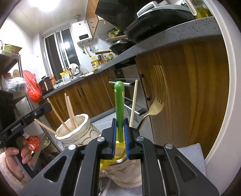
* **depth reading for the gold fork @ (155,105) (centimetres):** 10
* **farthest of the green-handled utensil @ (119,105) and pixel (194,132):** pixel (194,132)
* **nearer the camera, pixel (134,71) or pixel (132,128):** pixel (132,128)
* **pixel (64,34) z distance from camera (centimetres):** 154
